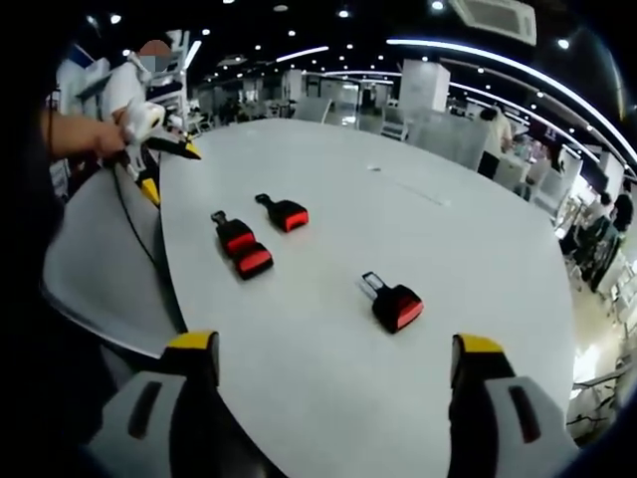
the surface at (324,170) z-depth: 588 millimetres
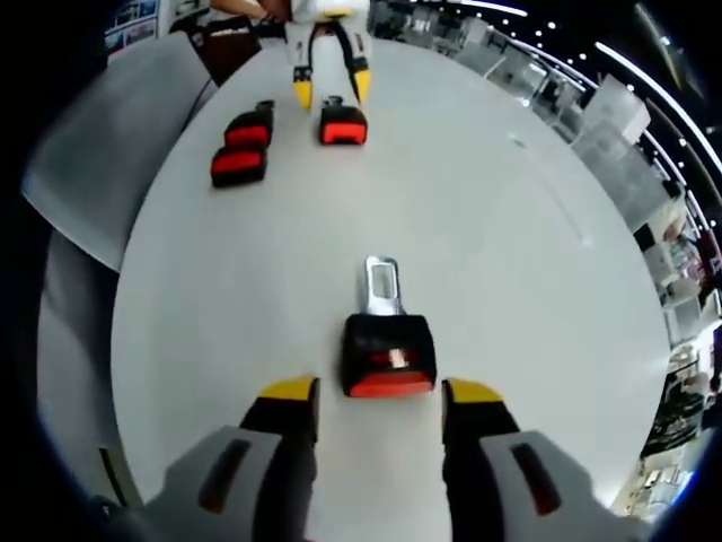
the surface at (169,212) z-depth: 159 millimetres
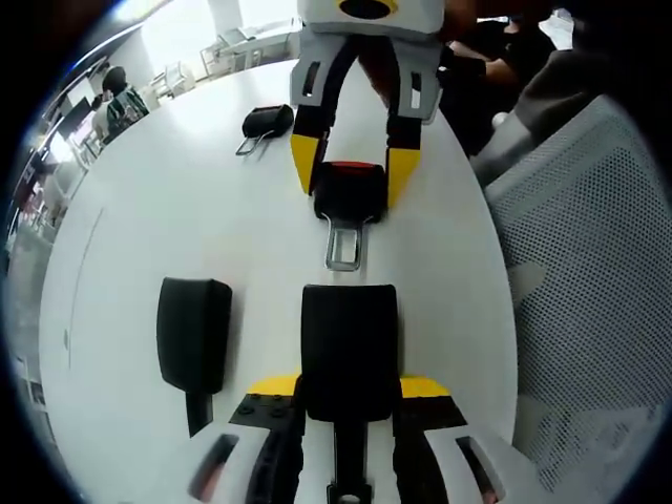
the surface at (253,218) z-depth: 161 millimetres
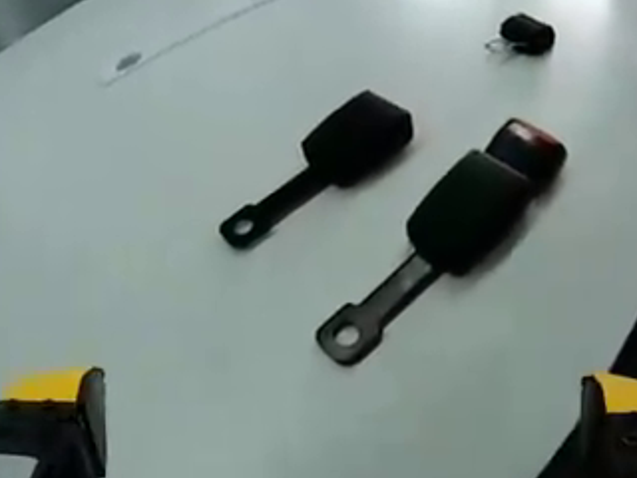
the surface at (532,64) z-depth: 348 millimetres
